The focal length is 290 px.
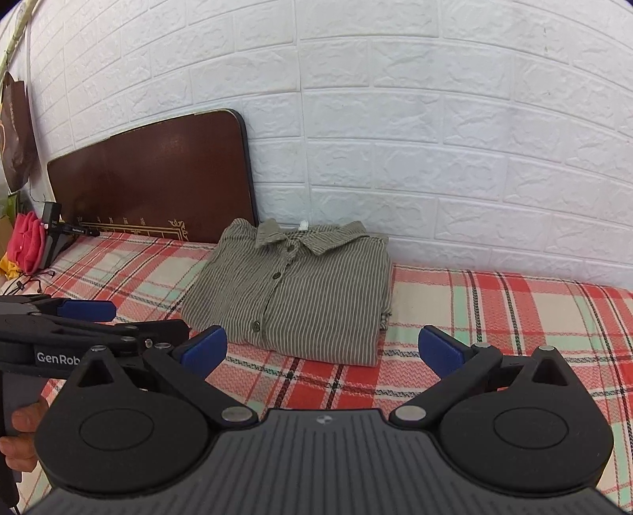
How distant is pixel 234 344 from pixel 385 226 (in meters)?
0.271

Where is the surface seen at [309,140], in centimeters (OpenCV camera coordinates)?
(-2.2, -16.4, 40.2)

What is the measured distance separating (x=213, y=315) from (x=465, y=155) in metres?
0.379

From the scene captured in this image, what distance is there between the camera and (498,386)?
77mm

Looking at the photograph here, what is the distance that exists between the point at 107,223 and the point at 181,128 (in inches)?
15.25

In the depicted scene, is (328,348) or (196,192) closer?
(328,348)

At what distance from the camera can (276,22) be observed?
1.036 feet

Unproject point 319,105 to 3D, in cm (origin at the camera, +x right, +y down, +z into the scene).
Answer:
(-0.7, -20.5, 37.1)

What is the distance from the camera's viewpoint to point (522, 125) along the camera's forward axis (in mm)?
301

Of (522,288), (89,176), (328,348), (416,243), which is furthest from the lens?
(89,176)

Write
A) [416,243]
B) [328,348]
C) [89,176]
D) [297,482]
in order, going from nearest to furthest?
1. [297,482]
2. [328,348]
3. [416,243]
4. [89,176]

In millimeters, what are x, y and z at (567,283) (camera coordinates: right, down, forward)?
(368, 43, 336)

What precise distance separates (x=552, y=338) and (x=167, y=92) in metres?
0.682

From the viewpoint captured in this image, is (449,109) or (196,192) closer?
(449,109)

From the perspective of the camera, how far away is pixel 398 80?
32.5 cm

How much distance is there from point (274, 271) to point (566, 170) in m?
0.430

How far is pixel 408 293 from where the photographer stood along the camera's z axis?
362 millimetres

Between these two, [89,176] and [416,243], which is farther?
[89,176]

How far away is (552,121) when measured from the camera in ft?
0.920

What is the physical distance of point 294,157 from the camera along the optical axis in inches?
16.61

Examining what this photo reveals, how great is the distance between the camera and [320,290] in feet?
1.051

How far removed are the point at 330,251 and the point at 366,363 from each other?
14.9cm

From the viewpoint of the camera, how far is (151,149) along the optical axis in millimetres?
464
